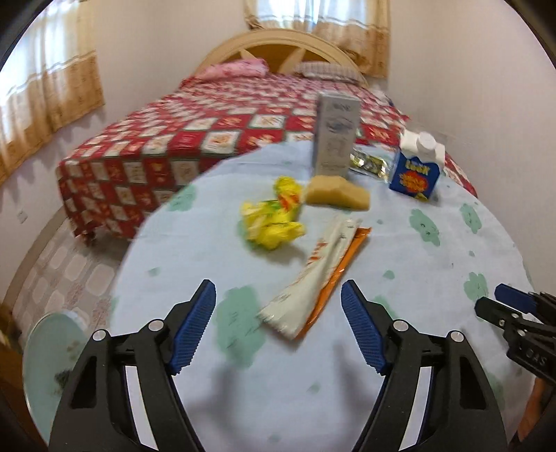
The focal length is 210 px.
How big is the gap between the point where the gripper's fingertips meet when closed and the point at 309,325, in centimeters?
6.0

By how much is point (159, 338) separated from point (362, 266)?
189 millimetres

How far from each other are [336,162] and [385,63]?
2317 mm

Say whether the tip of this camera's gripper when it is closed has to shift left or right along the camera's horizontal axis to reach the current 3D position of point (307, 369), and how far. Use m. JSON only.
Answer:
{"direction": "right", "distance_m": 0.022}

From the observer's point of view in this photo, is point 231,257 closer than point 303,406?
No

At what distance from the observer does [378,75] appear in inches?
64.85

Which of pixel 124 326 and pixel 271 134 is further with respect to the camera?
pixel 271 134

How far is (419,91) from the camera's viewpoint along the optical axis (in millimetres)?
1599

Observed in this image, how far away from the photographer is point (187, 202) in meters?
0.257

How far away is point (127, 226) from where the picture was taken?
28.56 inches

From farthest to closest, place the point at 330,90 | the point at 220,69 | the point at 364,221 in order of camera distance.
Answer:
the point at 220,69 → the point at 330,90 → the point at 364,221

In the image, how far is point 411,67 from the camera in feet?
4.863

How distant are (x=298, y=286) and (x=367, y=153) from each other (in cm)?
30.8

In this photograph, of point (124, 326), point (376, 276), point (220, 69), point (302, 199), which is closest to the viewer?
point (124, 326)

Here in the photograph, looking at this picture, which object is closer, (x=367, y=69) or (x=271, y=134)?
(x=271, y=134)

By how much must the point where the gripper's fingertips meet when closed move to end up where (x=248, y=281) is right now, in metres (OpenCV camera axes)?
(-0.027, 0.014, 0.061)

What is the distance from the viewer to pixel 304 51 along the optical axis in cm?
161.6

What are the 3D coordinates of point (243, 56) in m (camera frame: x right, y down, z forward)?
(-0.374, -1.832, 1.713)

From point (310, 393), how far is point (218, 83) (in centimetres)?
188.9

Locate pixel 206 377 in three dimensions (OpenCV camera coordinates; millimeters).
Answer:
(-53, 110, 124)

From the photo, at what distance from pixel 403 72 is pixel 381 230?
2.470 metres

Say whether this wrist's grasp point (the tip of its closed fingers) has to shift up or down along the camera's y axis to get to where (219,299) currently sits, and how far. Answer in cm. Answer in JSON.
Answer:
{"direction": "down", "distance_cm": 2.7}

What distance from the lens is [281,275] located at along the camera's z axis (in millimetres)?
197

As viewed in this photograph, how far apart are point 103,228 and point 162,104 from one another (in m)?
0.769

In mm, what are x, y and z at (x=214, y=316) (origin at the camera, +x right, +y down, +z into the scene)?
(-54, 74, 163)

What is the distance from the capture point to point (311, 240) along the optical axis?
0.748ft

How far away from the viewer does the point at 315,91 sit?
3.261 ft
